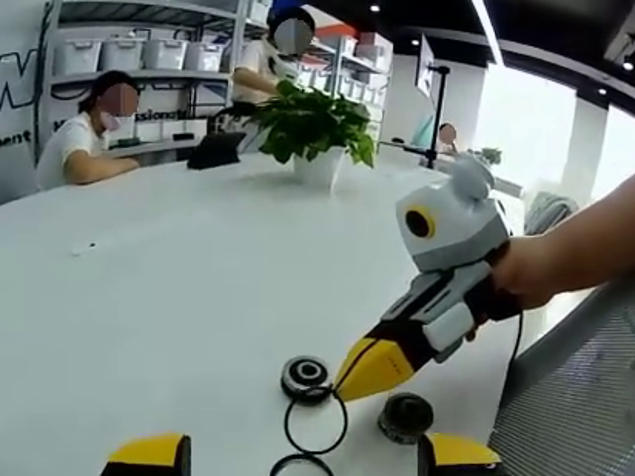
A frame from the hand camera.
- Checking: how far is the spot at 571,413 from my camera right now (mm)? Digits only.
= 183
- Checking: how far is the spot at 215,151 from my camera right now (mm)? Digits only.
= 1076
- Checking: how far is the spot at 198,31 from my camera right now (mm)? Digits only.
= 2364
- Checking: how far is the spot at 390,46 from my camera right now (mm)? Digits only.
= 4214
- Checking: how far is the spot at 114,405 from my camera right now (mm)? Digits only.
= 200
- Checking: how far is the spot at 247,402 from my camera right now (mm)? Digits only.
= 230
